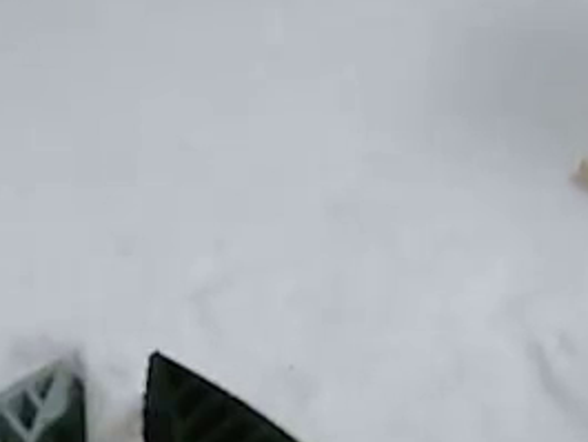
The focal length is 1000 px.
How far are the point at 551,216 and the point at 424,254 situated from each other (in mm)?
33

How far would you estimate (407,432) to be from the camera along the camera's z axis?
221mm

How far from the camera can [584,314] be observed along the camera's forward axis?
23.9 centimetres

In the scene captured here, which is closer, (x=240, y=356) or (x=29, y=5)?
(x=240, y=356)

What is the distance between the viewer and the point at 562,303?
0.241 meters

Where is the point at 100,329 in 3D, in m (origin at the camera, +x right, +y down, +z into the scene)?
(-0.047, 0.027, 0.244)

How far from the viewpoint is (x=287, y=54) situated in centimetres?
31.2

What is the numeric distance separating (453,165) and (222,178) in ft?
0.201

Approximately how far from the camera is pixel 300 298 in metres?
0.247

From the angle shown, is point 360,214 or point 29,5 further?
point 29,5

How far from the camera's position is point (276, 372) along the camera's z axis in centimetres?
23.3

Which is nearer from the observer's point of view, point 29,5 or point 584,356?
point 584,356

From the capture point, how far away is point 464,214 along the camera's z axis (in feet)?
0.858

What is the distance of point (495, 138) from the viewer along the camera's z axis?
28.0 cm

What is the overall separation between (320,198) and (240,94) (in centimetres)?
5.1

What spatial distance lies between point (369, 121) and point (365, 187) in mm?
26

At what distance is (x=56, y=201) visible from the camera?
0.903ft

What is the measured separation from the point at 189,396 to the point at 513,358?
0.120m

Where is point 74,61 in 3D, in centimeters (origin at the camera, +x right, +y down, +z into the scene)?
(-7.1, -5.2, 31.9)

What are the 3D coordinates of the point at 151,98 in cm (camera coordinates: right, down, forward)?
(-4.3, -3.7, 30.2)

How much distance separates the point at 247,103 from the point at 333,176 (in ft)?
0.134
